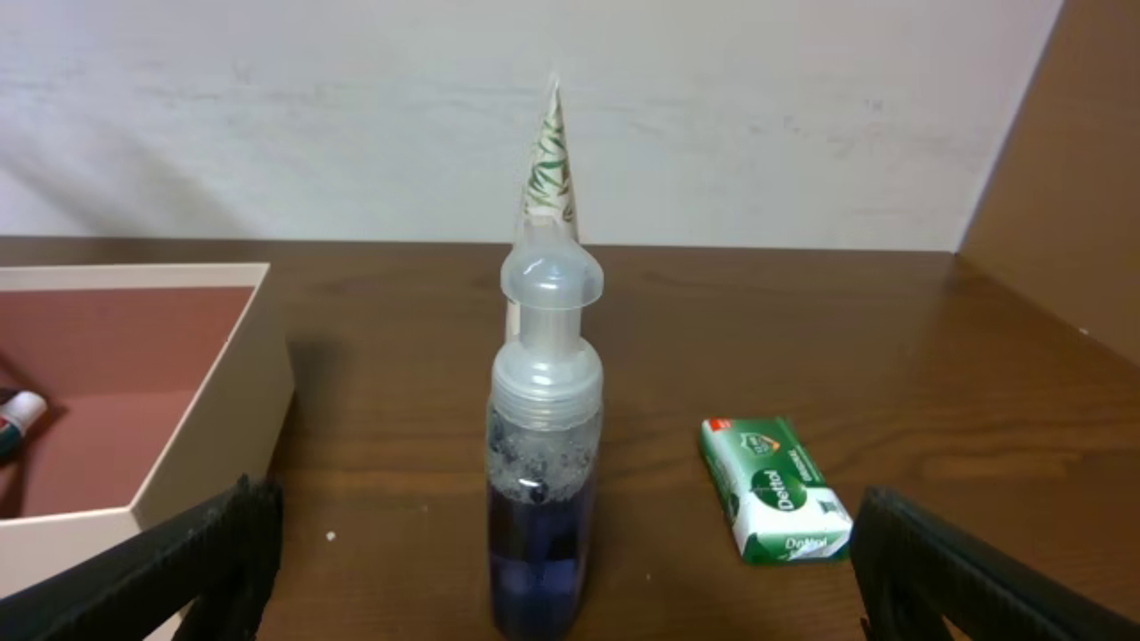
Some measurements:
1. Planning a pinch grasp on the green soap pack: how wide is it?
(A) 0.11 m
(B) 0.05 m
(B)
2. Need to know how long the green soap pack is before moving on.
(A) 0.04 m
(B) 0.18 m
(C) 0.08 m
(C)
